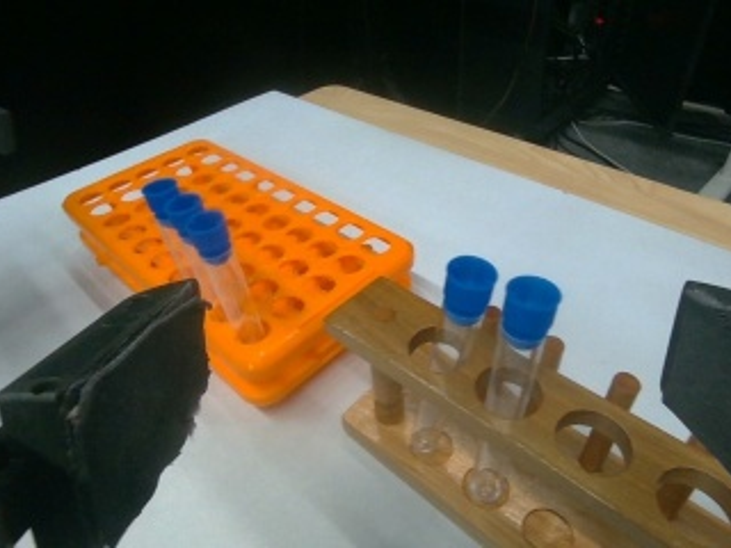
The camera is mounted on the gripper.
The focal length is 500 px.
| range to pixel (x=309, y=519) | 225 millimetres |
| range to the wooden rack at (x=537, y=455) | 148 millimetres |
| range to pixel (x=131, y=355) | 65 millimetres |
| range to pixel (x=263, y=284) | 282 millimetres |
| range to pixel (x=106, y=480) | 60 millimetres |
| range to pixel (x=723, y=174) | 1436 millimetres |
